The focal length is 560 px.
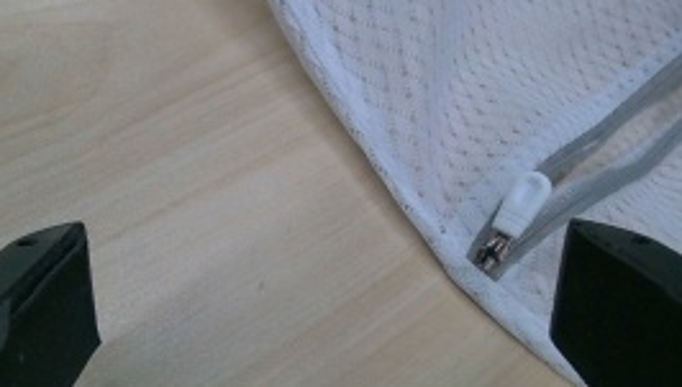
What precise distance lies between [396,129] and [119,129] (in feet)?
0.270

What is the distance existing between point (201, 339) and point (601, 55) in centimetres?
19.1

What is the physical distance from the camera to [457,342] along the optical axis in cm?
15.8

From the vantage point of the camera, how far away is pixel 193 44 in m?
0.171

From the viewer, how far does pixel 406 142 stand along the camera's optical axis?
0.573 ft

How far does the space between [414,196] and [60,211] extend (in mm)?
100

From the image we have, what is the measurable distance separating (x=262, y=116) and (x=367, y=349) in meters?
0.075

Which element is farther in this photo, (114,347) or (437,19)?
(437,19)

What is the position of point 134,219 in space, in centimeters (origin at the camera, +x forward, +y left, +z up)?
(14.0, 5.4, -0.7)

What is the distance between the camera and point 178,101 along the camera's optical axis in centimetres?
16.0

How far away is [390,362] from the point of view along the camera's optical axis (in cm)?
14.8

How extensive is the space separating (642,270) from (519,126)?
0.125 m

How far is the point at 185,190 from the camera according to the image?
14.9 centimetres

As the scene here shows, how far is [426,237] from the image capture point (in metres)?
0.169

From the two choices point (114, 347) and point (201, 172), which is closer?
point (114, 347)

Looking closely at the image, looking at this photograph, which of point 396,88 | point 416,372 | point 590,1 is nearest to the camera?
point 416,372

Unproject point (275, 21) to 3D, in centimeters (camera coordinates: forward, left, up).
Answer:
(18.5, 2.2, 5.7)

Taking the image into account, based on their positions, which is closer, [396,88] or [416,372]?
[416,372]

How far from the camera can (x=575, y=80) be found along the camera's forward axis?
223 millimetres

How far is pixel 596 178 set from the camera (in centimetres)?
20.1

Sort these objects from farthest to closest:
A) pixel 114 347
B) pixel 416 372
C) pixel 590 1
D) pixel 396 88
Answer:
pixel 590 1, pixel 396 88, pixel 416 372, pixel 114 347

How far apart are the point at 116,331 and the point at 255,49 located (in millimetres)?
98

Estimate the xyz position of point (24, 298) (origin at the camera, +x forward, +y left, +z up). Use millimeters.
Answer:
(68, 41, -14)
